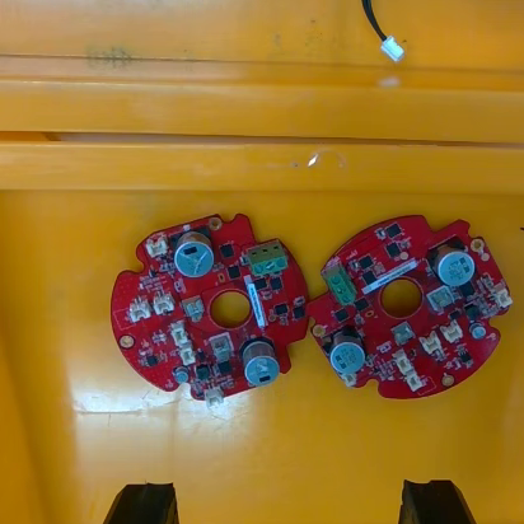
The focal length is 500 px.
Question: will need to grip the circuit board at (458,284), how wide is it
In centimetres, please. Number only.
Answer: 8.9

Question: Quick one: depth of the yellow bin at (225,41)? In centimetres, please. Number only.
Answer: 19.9

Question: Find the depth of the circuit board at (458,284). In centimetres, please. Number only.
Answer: 21.7

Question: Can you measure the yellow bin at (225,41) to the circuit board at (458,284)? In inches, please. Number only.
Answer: 5.5

